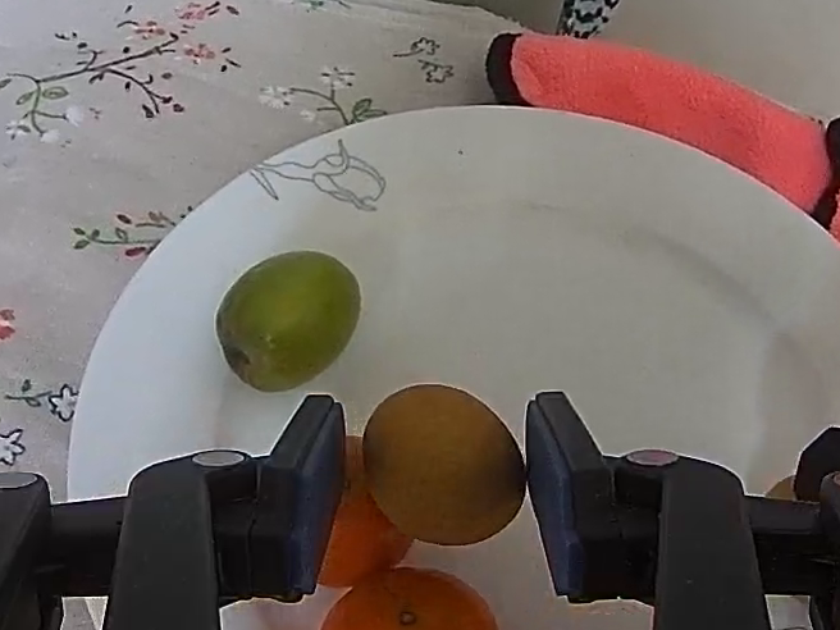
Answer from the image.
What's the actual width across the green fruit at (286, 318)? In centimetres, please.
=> 3.4 centimetres.
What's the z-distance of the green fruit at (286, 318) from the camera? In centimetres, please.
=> 20.3 centimetres.
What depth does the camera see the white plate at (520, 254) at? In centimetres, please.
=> 25.0 centimetres.
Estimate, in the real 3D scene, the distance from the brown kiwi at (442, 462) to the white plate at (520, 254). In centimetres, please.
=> 11.4 centimetres.
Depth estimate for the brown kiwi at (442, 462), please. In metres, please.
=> 0.140 metres.
